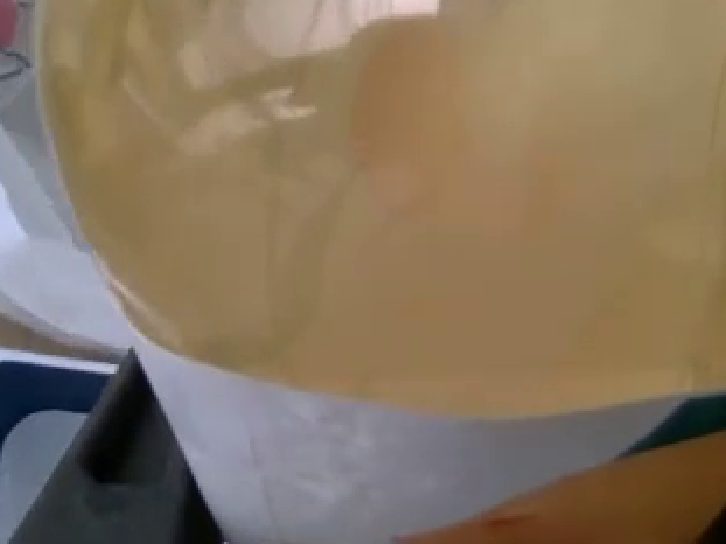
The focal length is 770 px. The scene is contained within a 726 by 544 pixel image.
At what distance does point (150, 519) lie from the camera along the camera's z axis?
0.076 meters

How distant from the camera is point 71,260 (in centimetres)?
20.1

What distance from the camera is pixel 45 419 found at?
19.2 centimetres

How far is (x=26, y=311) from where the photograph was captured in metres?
0.212
